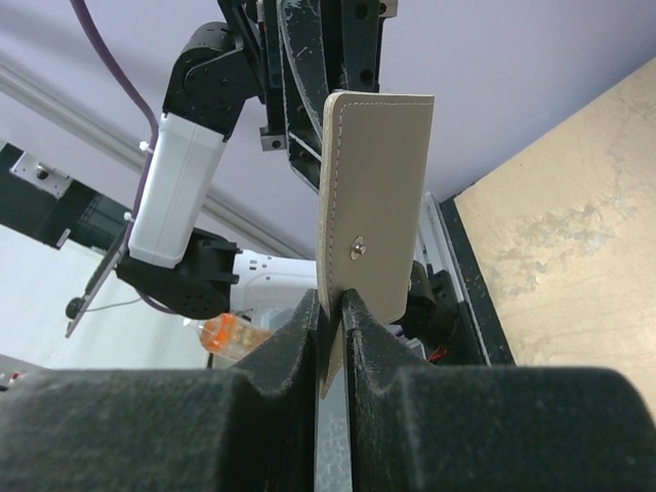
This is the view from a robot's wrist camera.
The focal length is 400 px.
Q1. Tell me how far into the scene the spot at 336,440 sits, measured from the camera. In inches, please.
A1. 25.8 in

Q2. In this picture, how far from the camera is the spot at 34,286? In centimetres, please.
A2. 241.6 cm

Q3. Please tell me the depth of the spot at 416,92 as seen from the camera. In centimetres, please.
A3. 64.1 cm

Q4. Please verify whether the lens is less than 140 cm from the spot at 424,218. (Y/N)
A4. Y

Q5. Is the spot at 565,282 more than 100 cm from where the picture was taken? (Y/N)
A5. N

